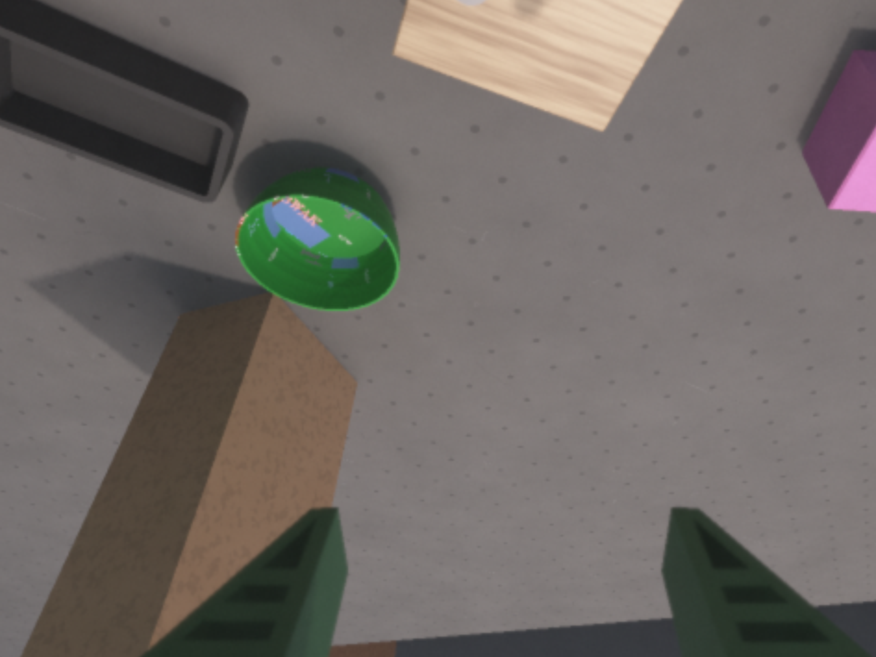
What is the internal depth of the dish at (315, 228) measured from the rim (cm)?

2.4

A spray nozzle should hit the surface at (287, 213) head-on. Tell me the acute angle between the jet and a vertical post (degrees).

0

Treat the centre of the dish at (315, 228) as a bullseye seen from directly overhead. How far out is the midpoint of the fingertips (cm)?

10.4

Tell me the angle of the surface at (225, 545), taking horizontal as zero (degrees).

90

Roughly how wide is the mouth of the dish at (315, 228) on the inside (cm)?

5.9

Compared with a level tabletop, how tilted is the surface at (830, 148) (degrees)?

90

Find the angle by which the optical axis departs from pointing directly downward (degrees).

52

